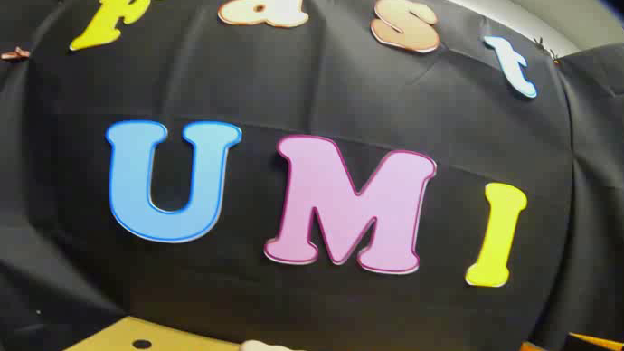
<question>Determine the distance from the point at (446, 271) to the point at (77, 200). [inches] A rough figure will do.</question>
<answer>approx. 38 in</answer>
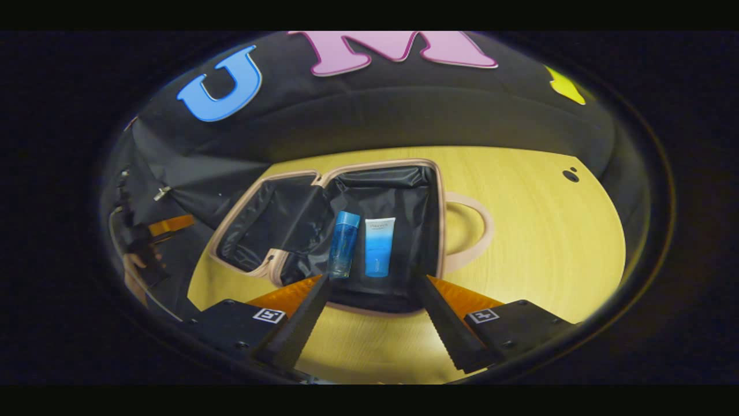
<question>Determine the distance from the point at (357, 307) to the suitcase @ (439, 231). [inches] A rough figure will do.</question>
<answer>approx. 6 in</answer>
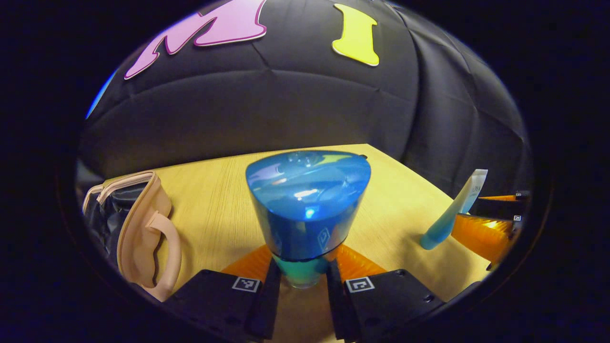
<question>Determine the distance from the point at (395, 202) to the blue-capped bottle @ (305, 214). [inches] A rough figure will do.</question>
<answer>approx. 9 in</answer>
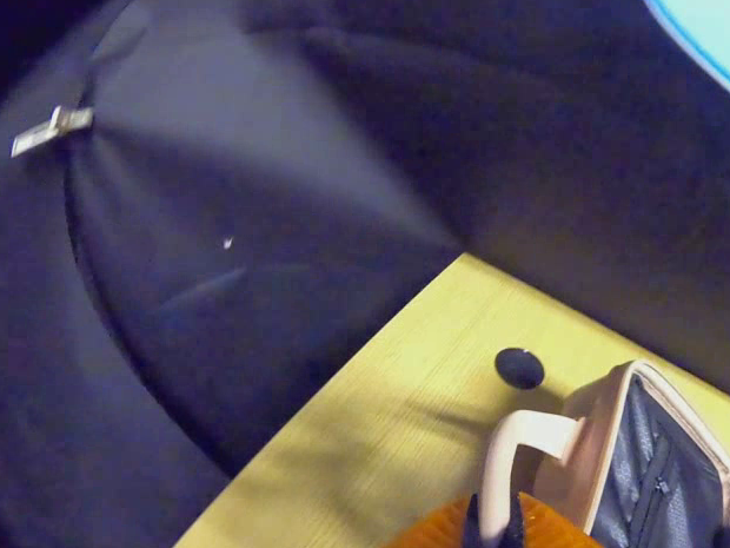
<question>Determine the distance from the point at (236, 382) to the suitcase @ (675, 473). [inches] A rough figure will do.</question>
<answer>approx. 18 in</answer>
